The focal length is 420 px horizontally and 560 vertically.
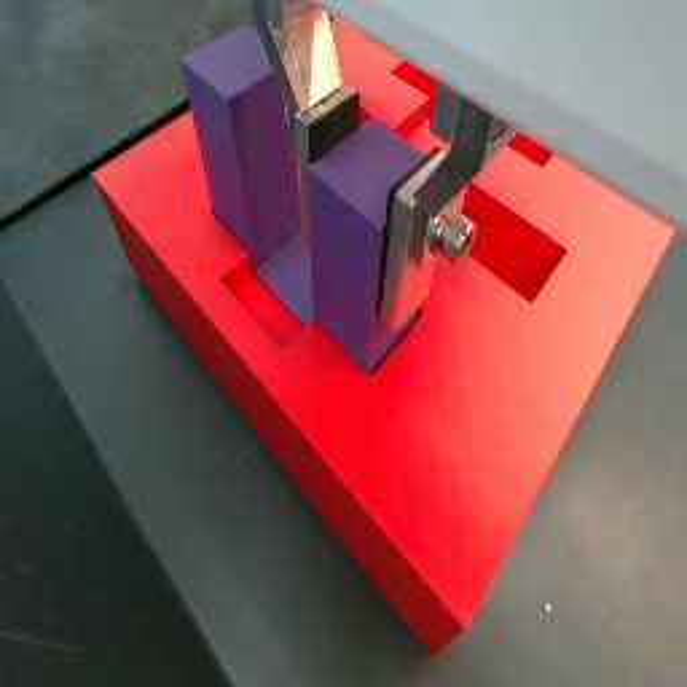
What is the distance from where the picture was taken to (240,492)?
0.638ft

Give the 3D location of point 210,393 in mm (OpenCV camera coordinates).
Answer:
(-65, 18, 219)

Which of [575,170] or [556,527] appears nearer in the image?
[556,527]

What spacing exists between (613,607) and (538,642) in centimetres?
3.5

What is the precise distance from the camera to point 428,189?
110 millimetres

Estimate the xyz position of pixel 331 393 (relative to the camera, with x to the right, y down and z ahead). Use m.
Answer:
(-0.001, 0.013, 0.157)

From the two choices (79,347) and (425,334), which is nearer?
(425,334)

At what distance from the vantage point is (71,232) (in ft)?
0.909

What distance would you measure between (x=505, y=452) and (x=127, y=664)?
13.1 cm

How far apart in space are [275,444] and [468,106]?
0.426 feet

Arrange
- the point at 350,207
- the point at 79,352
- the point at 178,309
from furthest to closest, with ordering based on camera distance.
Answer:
the point at 79,352 → the point at 178,309 → the point at 350,207

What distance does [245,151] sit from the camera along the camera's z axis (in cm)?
16.2

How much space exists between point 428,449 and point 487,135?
8.1 cm

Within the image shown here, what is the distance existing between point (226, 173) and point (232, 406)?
0.289 ft

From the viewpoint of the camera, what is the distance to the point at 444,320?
17.2 cm

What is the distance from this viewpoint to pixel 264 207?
7.27 inches

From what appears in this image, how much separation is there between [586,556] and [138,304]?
0.822 feet

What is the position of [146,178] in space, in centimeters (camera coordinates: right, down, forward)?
(-9.7, -6.5, 21.4)

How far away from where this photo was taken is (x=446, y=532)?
13.4 centimetres

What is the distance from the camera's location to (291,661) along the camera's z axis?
6.42 inches

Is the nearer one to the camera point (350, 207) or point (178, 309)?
point (350, 207)

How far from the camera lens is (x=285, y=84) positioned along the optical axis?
0.125m

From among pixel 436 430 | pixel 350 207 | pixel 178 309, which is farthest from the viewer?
pixel 178 309
